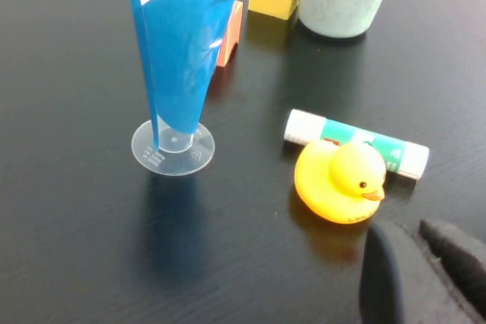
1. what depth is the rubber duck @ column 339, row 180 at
approx. 31.9 cm
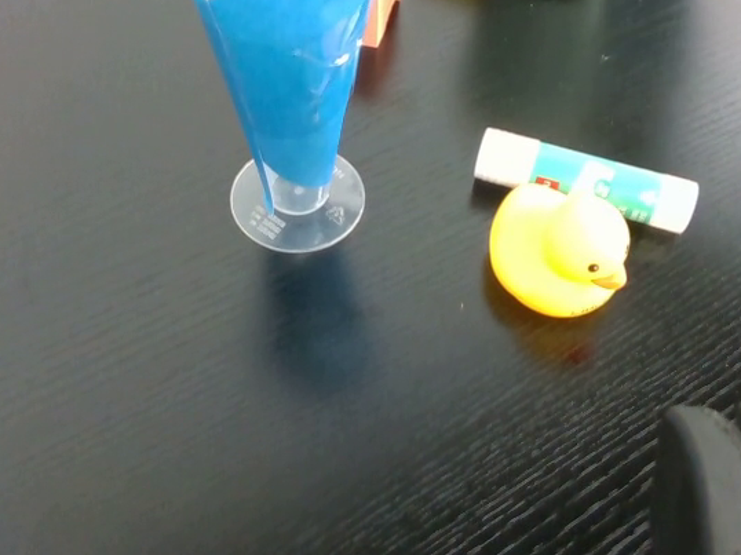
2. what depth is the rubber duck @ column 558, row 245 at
approx. 28.9 cm
